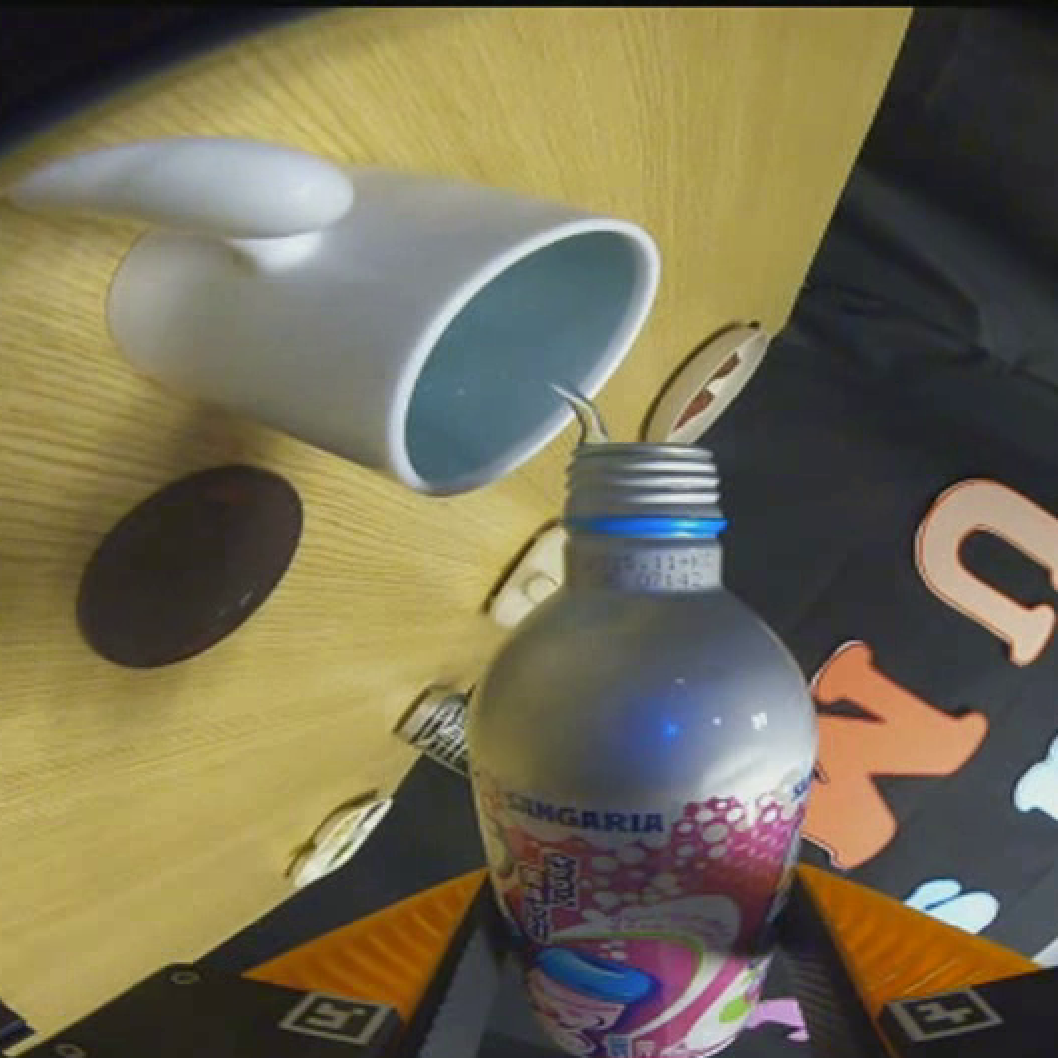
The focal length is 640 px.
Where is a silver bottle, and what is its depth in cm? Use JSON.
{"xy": [642, 760], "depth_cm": 9.8}
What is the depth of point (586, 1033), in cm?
12.5
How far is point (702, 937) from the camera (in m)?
0.112
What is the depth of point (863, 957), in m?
0.096
